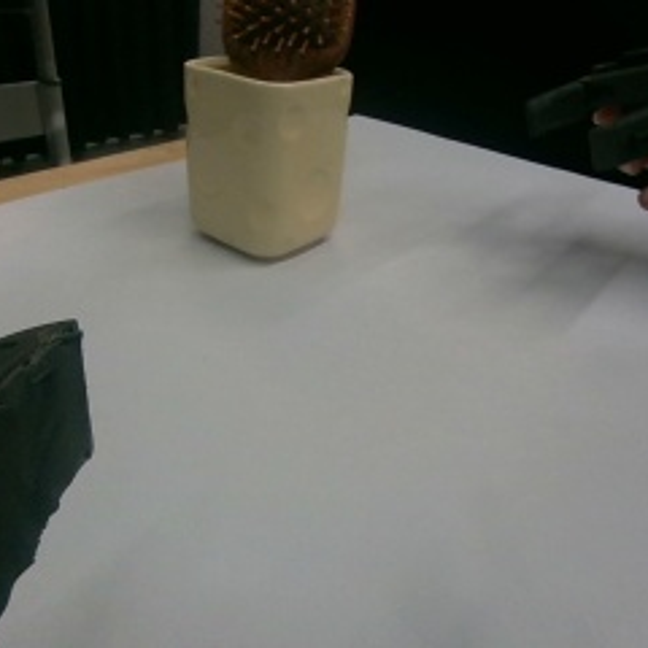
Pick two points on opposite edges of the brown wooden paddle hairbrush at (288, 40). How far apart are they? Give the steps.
Physical size ≈ 7.4 cm
Edges: (222, 40), (349, 40)
Size in the image = 349 − 222 = 127 px
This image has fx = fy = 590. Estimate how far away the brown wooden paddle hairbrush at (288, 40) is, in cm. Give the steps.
Depth = focal length × physical size ÷ size in the image = 590 × 7.4 ÷ 127 = 34.4 cm
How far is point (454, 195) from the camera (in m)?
0.512
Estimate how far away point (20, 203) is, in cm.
42.6
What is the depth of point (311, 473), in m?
0.233
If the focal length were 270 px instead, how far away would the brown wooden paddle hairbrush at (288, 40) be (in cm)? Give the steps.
Depth = focal length × physical size ÷ size in the image = 270 × 7.4 ÷ 127 = 15.7 cm
